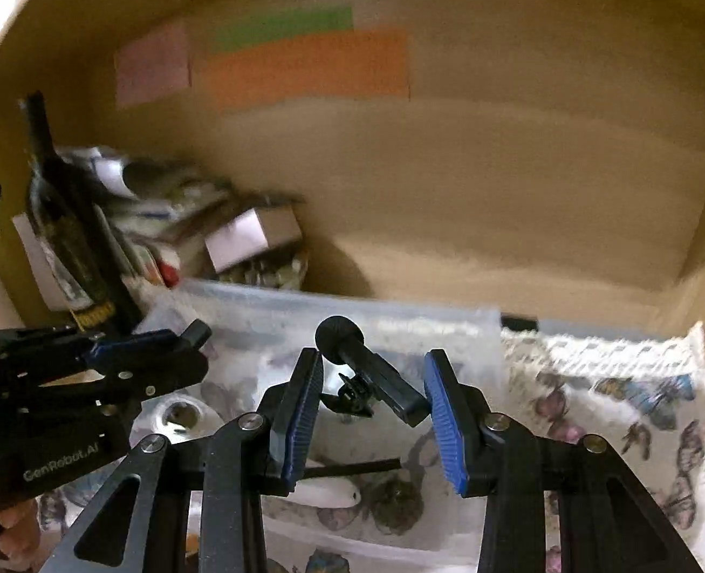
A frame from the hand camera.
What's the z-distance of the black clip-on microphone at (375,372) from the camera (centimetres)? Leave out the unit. 11.5
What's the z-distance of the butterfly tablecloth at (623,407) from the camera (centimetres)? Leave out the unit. 19.5
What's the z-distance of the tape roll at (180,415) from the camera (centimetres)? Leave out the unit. 19.4
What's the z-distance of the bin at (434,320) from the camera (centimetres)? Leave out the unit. 22.0
